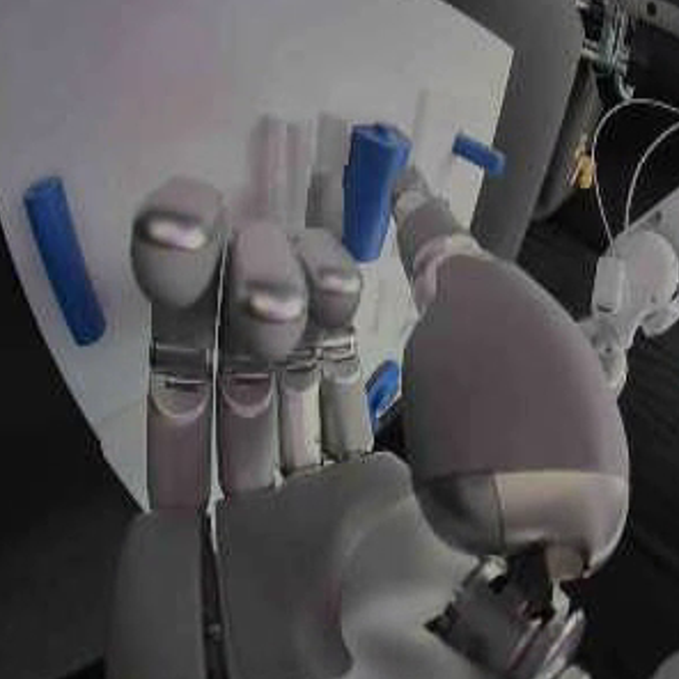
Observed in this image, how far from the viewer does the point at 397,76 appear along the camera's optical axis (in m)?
0.148

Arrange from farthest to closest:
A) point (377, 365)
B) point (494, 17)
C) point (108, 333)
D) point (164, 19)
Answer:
1. point (377, 365)
2. point (494, 17)
3. point (108, 333)
4. point (164, 19)

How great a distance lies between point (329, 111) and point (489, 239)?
374 millimetres

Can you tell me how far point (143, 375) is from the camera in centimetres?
14.0

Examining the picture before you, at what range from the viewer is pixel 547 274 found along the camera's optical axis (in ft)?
6.181

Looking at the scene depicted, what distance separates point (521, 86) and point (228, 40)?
35.0cm

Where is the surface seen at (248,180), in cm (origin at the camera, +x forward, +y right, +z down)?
(12.7, -4.2, -5.6)

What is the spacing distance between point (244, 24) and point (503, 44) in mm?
251

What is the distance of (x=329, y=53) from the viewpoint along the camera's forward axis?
117 millimetres

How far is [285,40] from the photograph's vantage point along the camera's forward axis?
10.2 centimetres

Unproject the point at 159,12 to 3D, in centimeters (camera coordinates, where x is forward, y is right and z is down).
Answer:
(6.9, -6.4, -8.4)

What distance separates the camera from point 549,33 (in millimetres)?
256

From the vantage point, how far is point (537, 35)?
0.787 feet

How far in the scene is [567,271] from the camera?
6.470ft

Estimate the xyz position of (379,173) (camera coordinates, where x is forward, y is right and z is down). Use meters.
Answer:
(0.137, 0.019, -0.063)

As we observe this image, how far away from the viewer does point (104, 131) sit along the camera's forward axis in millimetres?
79

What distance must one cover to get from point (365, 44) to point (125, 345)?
0.544ft

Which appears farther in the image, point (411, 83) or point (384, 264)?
point (384, 264)

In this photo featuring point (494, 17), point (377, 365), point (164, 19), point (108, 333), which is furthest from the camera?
point (377, 365)

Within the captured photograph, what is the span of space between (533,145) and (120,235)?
21.10 inches

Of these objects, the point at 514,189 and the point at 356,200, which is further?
the point at 514,189

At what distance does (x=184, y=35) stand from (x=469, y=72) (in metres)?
0.209

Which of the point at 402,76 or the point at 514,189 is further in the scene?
the point at 514,189
